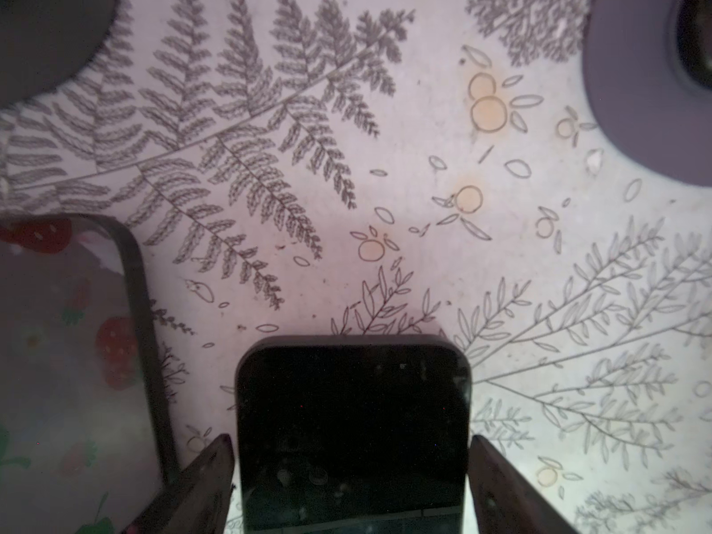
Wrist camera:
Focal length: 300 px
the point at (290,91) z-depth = 0.090m
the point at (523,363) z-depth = 0.102m
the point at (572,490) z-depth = 0.108m
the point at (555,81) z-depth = 0.094m
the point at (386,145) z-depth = 0.093m
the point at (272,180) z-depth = 0.092m
